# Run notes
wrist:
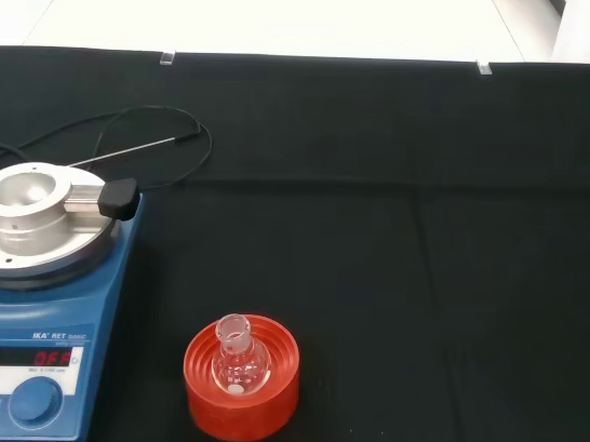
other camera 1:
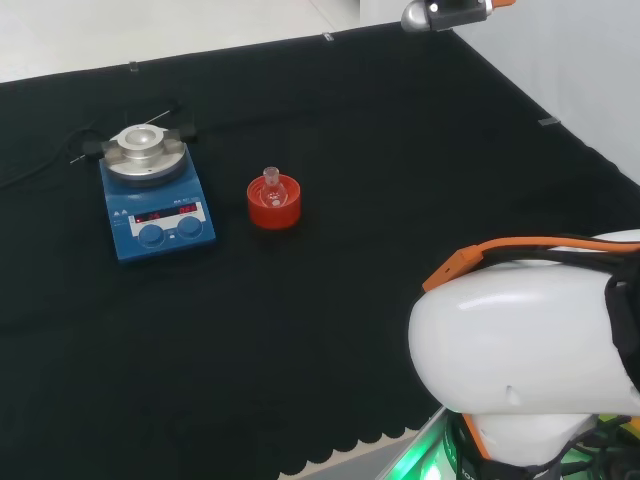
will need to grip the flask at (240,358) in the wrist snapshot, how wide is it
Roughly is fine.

45 mm

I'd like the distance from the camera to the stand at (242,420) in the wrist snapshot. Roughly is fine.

522 mm

